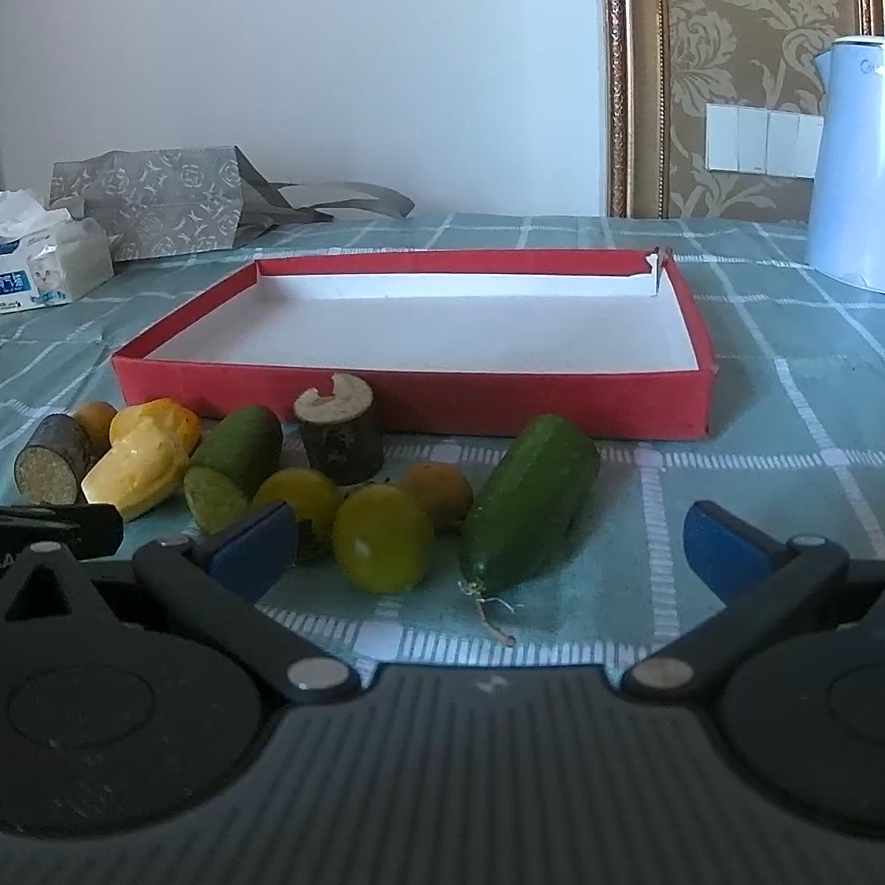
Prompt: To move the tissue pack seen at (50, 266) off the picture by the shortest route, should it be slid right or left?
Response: left

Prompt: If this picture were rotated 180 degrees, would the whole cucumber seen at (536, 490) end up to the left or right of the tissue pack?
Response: left

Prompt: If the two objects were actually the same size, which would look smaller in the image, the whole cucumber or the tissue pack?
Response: the tissue pack

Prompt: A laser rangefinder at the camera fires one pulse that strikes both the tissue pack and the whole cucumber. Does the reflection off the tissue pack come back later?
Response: yes

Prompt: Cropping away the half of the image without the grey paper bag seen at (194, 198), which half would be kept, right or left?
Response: left

